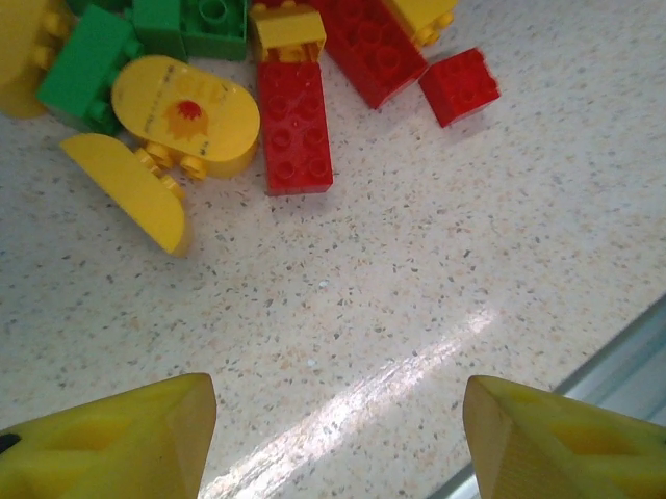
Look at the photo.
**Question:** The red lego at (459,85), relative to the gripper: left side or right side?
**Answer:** For the red lego at (459,85), it's right.

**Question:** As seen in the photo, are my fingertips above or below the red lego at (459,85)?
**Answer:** The fingertips appear below the red lego at (459,85) in the photo.

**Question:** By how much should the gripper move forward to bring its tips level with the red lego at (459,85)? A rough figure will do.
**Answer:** I'd say 17 centimeters.

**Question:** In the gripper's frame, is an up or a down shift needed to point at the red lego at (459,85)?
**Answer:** Move up.

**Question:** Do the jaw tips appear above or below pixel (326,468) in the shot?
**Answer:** The jaw tips appear above pixel (326,468) in the shot.

